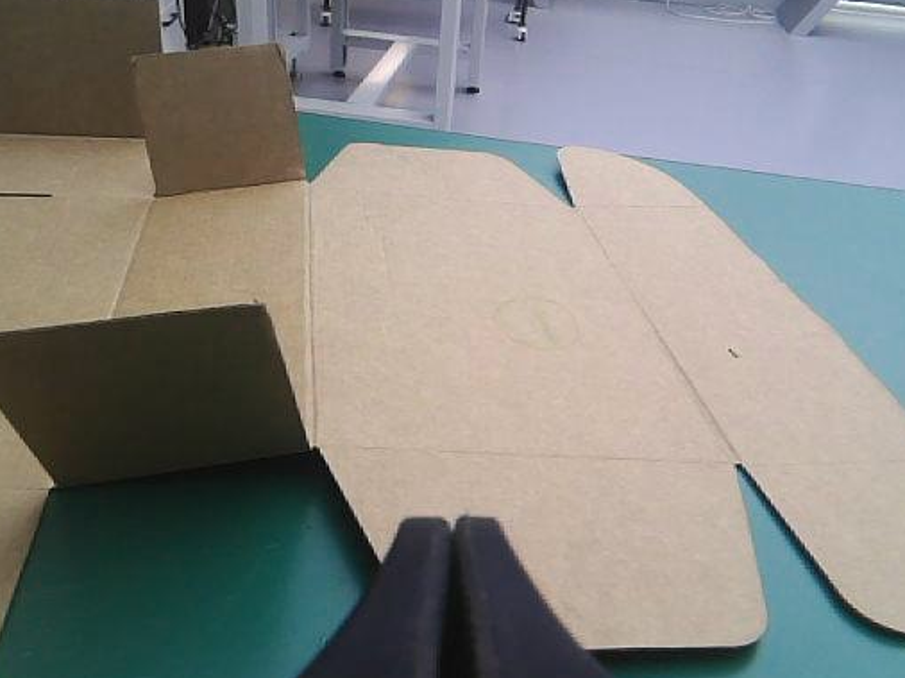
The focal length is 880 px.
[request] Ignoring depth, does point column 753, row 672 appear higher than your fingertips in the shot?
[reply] no
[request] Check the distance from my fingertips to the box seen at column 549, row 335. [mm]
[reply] 342
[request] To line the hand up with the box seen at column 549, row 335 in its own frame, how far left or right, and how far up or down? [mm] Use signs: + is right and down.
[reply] 55, 83
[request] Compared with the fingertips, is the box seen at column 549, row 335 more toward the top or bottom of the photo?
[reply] top
